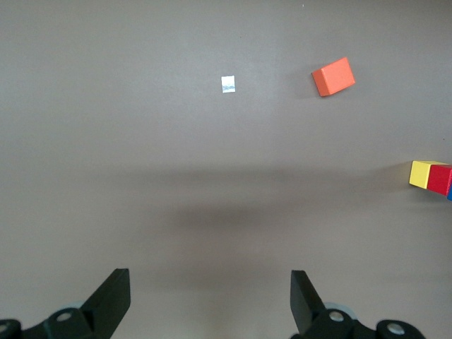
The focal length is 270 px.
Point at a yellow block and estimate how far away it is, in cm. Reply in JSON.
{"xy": [419, 167], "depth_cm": 54.7}
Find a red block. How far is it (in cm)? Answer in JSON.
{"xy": [440, 176], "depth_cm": 49.9}
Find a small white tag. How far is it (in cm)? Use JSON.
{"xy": [228, 81], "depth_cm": 51.6}
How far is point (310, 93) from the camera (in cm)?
52.7
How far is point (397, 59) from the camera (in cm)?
52.0
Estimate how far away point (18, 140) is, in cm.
52.2
